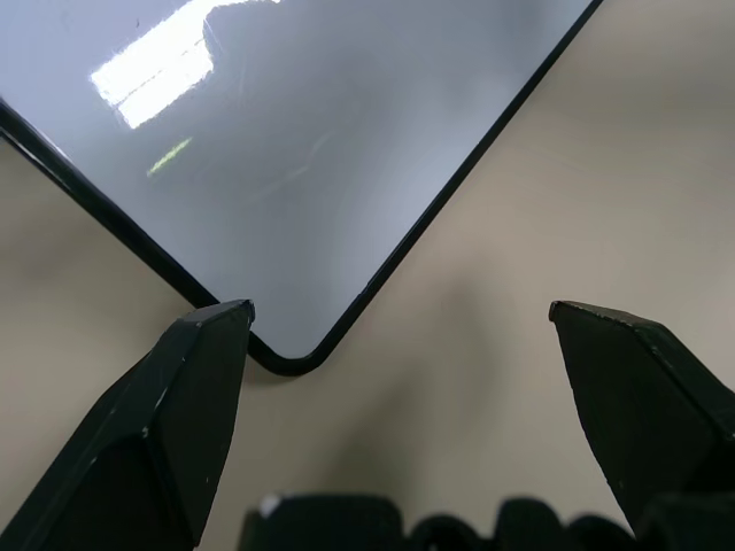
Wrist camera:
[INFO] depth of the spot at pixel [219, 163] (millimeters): 112
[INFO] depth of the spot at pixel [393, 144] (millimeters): 140
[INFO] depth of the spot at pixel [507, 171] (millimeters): 166
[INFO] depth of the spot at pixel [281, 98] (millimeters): 121
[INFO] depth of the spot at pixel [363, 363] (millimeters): 130
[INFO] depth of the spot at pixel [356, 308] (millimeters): 134
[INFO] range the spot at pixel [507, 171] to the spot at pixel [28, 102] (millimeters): 142
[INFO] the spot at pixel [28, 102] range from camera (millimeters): 90
